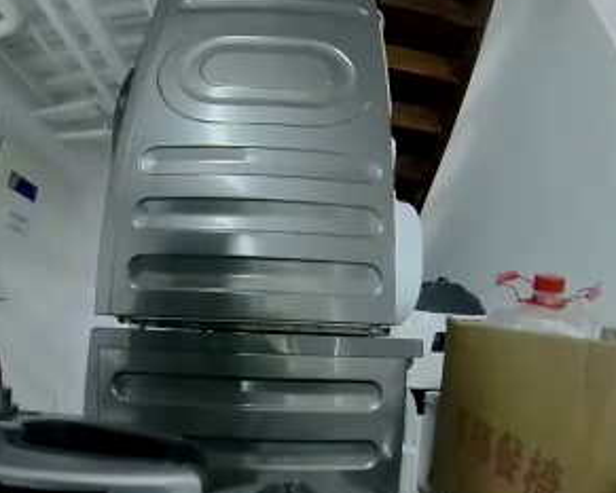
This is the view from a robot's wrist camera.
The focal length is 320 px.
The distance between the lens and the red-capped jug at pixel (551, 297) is 53.0 cm.
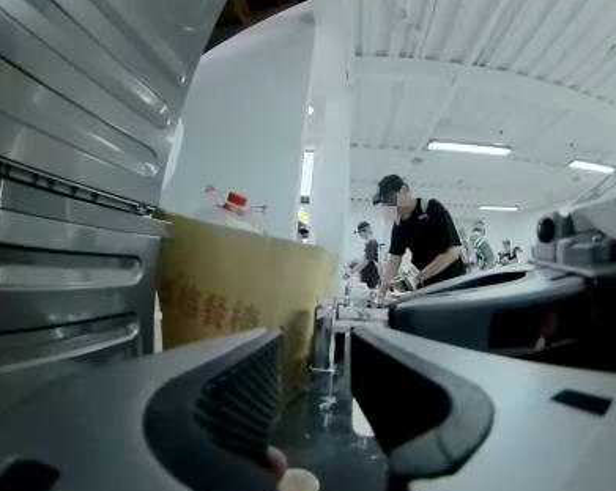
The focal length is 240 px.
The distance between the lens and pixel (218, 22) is 108.7 cm.
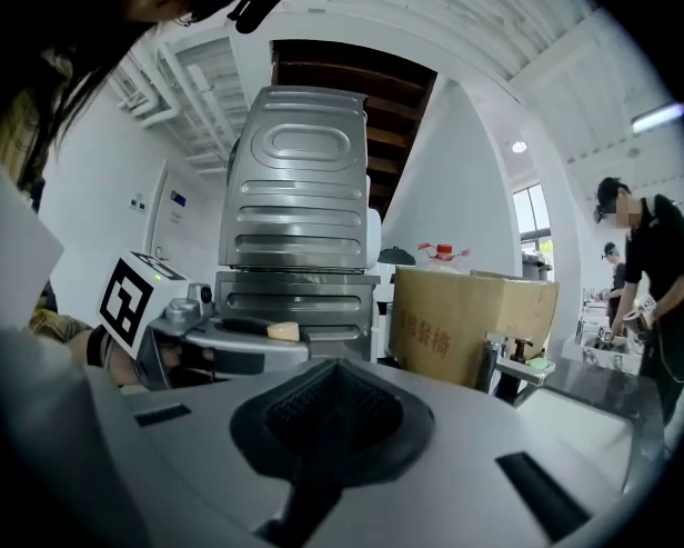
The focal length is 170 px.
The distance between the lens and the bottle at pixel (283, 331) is 14.1 cm.
